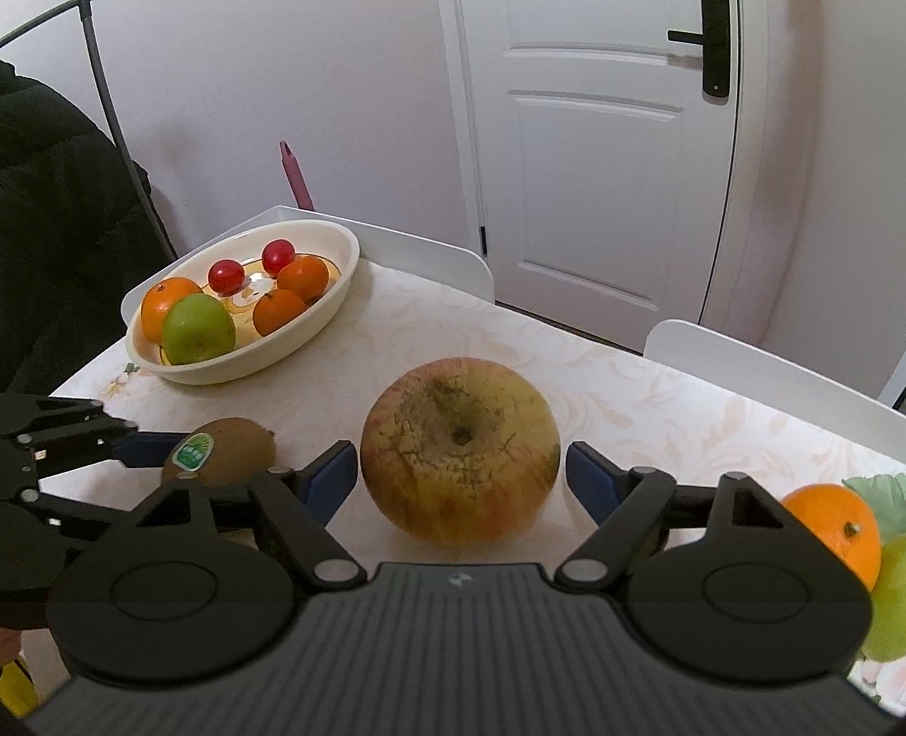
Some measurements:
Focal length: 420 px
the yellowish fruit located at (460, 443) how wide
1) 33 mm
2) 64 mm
2)

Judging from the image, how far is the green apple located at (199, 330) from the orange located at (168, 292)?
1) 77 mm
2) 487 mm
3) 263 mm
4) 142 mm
1)

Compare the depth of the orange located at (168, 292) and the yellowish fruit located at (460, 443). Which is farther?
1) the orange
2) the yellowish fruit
1)

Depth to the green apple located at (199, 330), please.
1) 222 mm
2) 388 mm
1)

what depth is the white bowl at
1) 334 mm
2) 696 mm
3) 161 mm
1)

